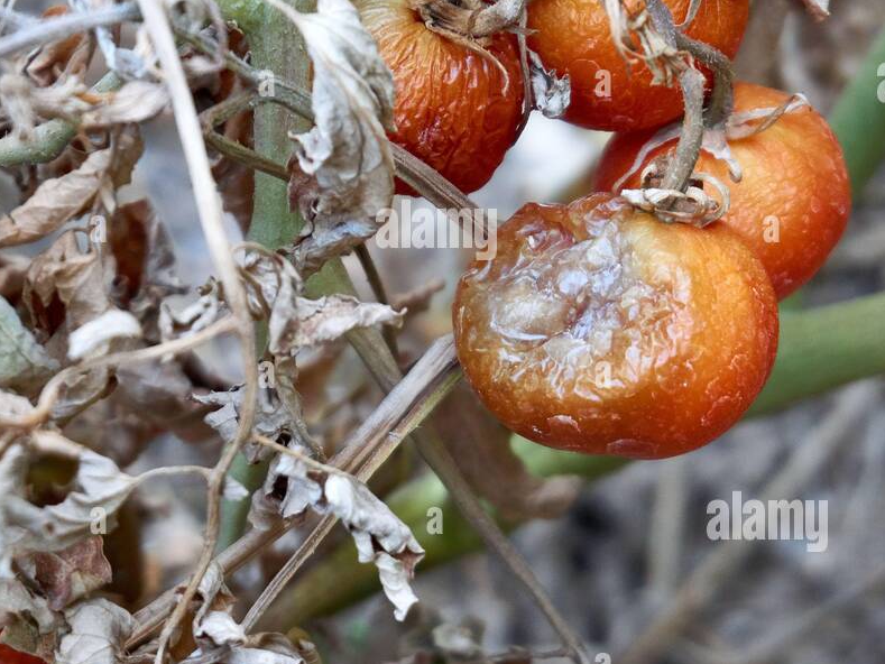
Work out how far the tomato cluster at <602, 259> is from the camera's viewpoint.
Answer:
13.9 in.
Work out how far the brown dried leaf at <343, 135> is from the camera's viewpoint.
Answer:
12.9 in.
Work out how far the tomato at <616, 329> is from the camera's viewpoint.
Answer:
13.6 in.
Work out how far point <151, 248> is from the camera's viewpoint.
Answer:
16.4 in.
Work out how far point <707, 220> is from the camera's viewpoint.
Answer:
13.9 in.
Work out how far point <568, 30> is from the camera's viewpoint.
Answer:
14.1 in.
